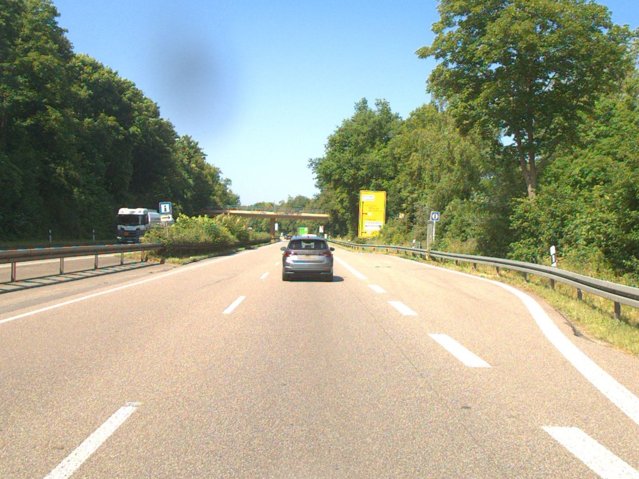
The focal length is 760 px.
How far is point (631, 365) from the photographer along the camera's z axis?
9.24m

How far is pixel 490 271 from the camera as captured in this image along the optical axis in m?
32.1

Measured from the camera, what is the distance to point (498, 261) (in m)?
29.4

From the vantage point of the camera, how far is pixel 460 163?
5419 centimetres

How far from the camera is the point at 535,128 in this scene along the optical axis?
1137 inches

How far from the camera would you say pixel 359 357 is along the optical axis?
9690 millimetres

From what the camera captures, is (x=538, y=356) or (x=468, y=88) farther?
(x=468, y=88)

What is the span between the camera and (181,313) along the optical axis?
1482cm

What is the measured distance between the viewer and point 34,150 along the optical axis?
6933 cm

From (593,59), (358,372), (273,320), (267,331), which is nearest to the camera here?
(358,372)

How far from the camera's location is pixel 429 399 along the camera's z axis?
7179 mm

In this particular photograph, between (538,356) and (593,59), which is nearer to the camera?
(538,356)

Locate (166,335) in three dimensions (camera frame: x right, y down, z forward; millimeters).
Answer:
(-2367, 1408, 11718)

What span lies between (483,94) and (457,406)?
74.5ft

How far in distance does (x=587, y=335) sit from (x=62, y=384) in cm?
846

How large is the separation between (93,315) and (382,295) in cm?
805

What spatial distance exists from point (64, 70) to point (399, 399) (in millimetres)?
66320

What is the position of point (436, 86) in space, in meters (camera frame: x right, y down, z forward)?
(4.60, -5.75, 29.72)

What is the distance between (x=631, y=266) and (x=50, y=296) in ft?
47.3

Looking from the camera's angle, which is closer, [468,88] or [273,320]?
[273,320]

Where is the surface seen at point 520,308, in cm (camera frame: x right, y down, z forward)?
(434, 142, 1629)

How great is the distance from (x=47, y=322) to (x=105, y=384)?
5618 millimetres

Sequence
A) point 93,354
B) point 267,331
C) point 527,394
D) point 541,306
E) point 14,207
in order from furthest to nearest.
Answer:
point 14,207 > point 541,306 > point 267,331 > point 93,354 > point 527,394
